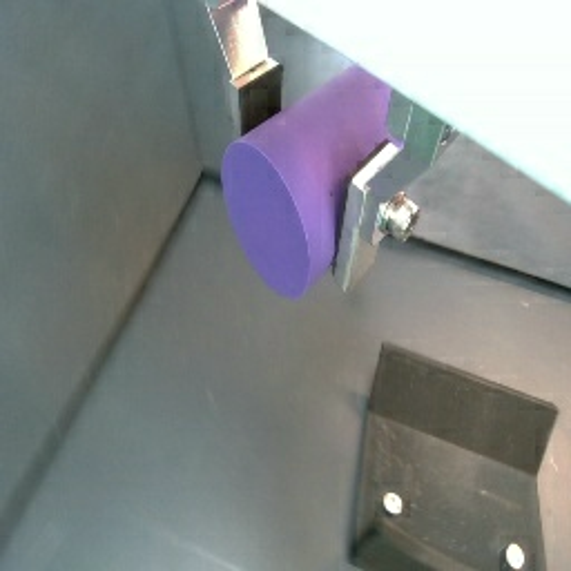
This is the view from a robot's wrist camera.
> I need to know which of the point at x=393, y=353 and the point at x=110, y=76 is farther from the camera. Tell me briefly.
The point at x=110, y=76 is further away.
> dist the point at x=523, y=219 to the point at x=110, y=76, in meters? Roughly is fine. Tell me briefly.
About 0.39 meters apart.
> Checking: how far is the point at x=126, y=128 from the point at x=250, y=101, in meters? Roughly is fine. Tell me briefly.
~0.21 meters
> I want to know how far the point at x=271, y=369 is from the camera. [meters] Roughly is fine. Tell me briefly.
I'd say 0.28 meters.
